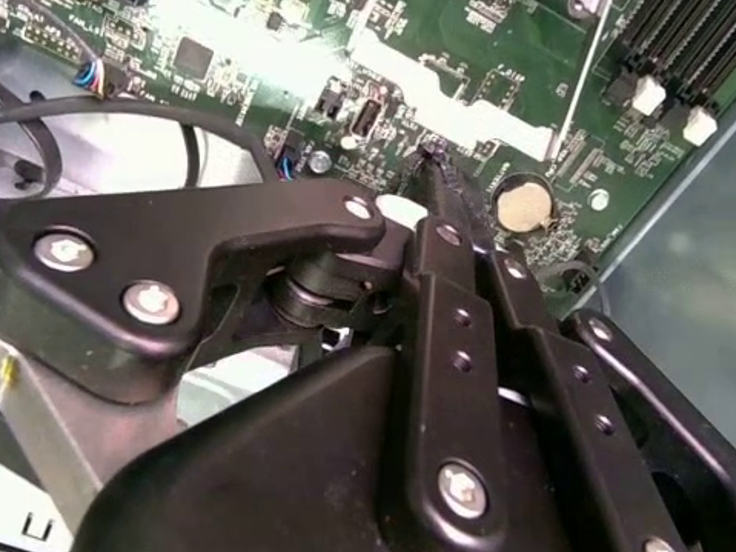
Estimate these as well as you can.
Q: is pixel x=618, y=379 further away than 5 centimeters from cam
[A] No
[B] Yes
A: [B]
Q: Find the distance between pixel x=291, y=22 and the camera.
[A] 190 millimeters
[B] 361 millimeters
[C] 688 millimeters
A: [A]
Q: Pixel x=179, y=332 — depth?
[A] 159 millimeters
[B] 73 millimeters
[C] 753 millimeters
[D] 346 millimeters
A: [B]
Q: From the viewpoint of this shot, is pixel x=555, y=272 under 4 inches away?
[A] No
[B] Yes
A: [A]
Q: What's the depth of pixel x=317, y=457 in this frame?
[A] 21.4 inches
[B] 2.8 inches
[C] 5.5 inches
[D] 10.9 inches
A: [B]
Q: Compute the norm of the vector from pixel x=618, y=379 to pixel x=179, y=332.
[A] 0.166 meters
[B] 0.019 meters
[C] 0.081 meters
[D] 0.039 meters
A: [C]
